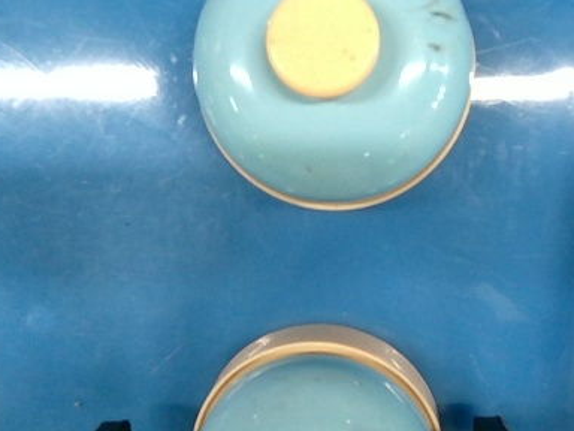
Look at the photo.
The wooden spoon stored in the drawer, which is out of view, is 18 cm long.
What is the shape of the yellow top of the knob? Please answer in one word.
Round
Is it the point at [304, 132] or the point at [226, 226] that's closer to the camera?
point at [304, 132]
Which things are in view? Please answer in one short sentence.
A pale turquoise lid with a yellow knob and a round vessel with a turquoise interior are on a glossy blue surface.
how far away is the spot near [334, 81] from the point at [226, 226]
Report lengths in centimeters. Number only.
6.1
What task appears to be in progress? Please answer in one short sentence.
The gripper appears to be handling a pot and its lid, possibly to put the lid on or take it off.
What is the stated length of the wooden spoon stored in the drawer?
18 cm
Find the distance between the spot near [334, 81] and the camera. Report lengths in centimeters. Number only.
10.0
